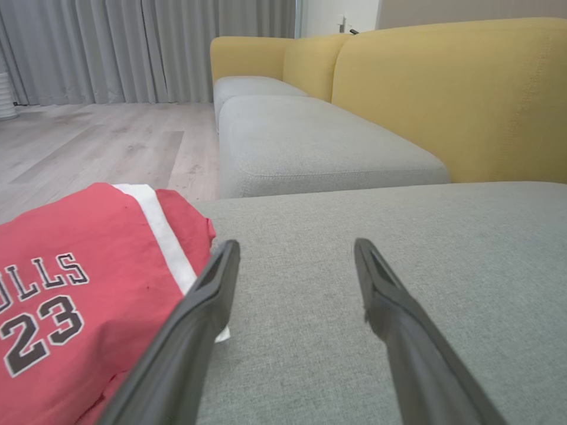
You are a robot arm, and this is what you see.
I'd like the distance from the camera to the garment @ x=35, y=300. Answer in centimeters. Return JSON.
Answer:
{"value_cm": 15.4}
Checking: how far is pixel x=77, y=123 from my camera right now (centimeters)? Return JSON.
Answer:
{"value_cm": 235.8}
Tell me whether pixel x=302, y=112 is closer to the camera than pixel x=243, y=321. Return JSON.
Answer:
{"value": false}
Quick one: pixel x=258, y=87 or pixel x=119, y=82, which is farther out from the camera? Return JSON.
Answer:
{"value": "pixel x=119, y=82"}
Is pixel x=450, y=30 nearer the camera than pixel x=423, y=331, or is it the reverse? Return JSON.
Answer:
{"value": "pixel x=423, y=331"}
